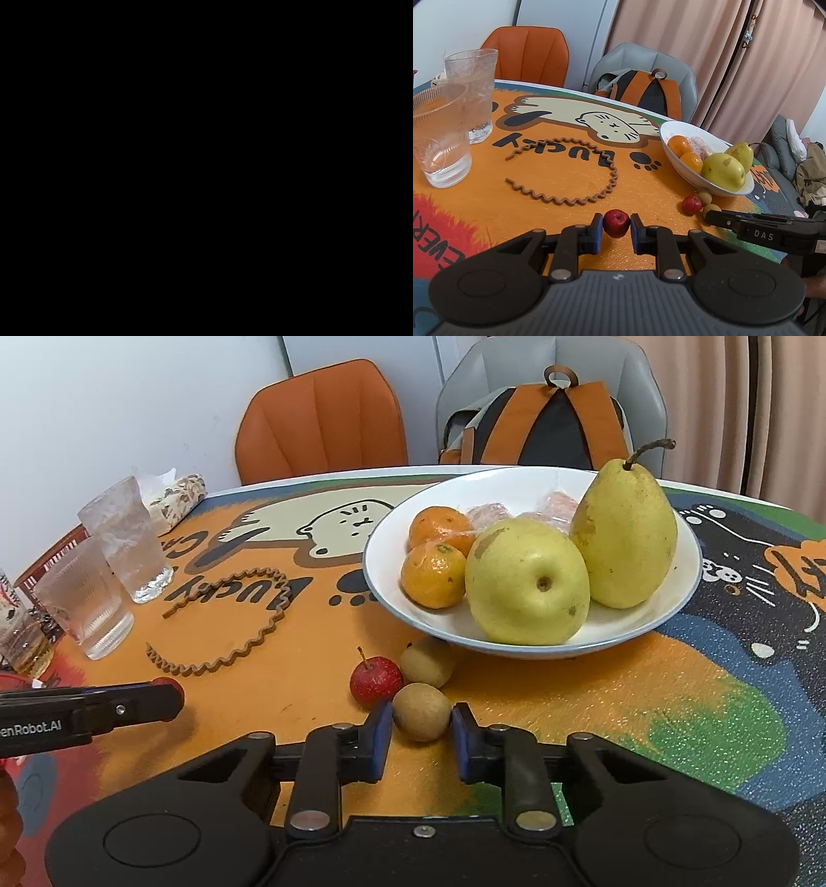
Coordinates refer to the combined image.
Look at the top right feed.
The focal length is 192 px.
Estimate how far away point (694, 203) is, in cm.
23.2
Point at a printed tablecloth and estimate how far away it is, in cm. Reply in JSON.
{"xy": [567, 186], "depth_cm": 21.9}
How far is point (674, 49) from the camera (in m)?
1.216
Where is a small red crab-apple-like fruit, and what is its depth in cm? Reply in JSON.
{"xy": [616, 222], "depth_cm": 13.9}
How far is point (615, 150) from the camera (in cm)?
30.3
